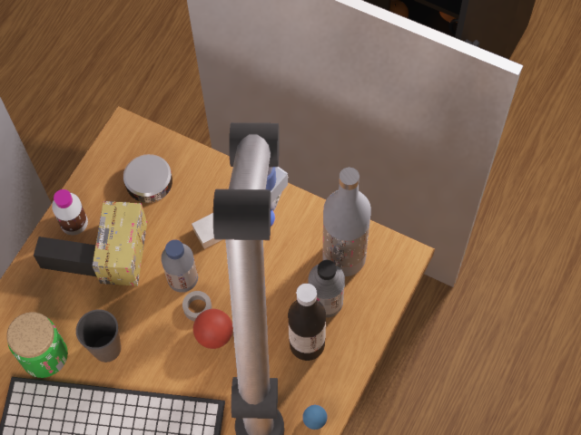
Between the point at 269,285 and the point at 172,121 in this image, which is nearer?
the point at 269,285

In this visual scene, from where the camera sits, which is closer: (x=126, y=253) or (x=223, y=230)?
(x=223, y=230)

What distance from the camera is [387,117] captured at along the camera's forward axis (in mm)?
2197

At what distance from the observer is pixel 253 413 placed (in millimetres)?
1606

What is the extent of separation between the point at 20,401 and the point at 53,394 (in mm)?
54

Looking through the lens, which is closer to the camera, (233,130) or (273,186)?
(233,130)

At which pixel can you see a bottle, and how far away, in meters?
[329,285], 1.778 meters

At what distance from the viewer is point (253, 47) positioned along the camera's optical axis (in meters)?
2.218

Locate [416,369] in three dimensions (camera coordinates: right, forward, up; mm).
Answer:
(301, 2643, -364)

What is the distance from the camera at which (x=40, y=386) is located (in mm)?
1818

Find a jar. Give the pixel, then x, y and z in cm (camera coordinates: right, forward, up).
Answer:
(36, 344), at (-40.2, 174.8, -20.2)

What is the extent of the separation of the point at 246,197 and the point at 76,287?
2.323 ft

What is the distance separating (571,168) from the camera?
287.2cm

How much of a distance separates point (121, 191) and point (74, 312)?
240 mm

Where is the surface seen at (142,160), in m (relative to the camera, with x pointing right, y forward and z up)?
(-0.266, 1.978, 0.102)

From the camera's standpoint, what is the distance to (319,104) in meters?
2.286

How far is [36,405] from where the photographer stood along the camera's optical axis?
1.807 m

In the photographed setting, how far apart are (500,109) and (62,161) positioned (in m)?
1.348

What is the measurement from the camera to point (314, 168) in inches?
100.23
